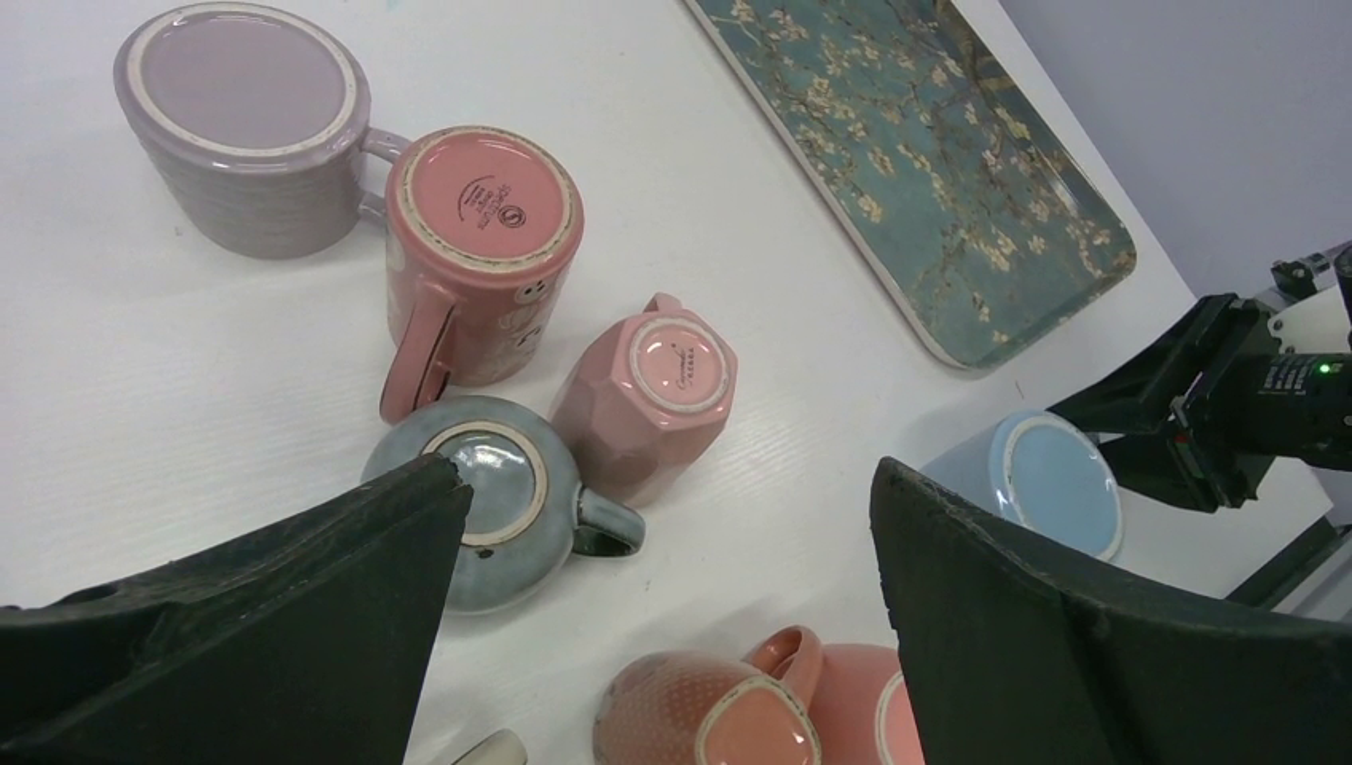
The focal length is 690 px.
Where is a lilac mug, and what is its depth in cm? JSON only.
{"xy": [241, 86], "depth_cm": 31.4}
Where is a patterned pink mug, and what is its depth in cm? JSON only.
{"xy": [480, 192], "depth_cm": 30.5}
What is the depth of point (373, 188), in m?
0.408
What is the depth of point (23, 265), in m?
0.330
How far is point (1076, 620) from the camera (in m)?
0.069
